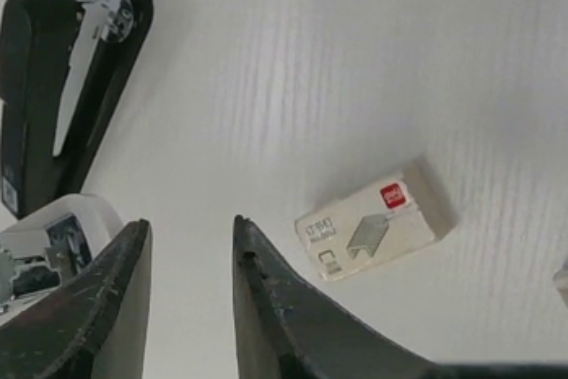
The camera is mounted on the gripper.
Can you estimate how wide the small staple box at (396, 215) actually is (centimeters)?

3 centimeters

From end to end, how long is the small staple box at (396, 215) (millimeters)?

57 millimeters

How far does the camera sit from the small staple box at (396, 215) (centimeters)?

24 centimeters

